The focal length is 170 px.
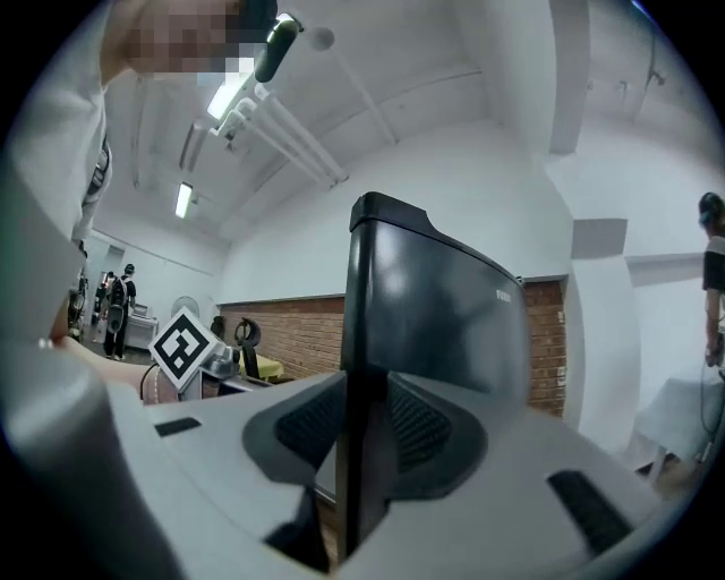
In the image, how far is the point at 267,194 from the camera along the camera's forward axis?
248.0 centimetres

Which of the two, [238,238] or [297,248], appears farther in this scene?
[238,238]

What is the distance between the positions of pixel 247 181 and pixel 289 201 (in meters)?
0.887

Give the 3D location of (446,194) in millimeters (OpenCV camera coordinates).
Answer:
(609, -703, 1117)

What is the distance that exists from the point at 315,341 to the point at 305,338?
0.543 ft

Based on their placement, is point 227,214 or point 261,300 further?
point 227,214

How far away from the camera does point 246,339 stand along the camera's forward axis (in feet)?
2.962

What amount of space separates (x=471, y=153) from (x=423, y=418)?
178.9 cm

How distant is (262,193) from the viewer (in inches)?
96.42

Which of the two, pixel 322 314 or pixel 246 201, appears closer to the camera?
pixel 322 314

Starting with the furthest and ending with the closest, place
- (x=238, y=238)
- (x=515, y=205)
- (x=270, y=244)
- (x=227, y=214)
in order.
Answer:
(x=238, y=238) → (x=227, y=214) → (x=270, y=244) → (x=515, y=205)

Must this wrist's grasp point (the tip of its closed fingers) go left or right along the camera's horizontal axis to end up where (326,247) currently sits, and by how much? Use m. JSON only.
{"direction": "left", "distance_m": 0.376}

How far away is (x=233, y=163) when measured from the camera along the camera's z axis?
1.944 meters

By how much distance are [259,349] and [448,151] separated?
3.197 metres

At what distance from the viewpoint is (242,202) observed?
2673mm

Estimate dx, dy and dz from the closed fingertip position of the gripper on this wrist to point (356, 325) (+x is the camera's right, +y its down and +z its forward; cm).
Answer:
(0.1, -2.8, 0.8)

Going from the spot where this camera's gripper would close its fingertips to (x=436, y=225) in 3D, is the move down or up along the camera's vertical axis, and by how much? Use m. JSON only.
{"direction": "up", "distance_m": 0.485}

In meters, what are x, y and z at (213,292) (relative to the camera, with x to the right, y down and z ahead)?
(-4.050, 0.124, 3.685)

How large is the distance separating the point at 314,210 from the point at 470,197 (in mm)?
1733

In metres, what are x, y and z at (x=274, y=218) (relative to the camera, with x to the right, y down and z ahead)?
(-1.594, -1.234, 2.683)

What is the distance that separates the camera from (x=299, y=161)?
1.647m

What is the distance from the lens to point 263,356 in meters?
2.036

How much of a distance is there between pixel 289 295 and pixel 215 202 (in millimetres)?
3092

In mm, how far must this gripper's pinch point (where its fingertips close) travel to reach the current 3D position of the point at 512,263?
1095

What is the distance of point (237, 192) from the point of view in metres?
2.522

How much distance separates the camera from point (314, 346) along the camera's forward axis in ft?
5.164

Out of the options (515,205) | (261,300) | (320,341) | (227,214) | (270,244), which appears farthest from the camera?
(227,214)
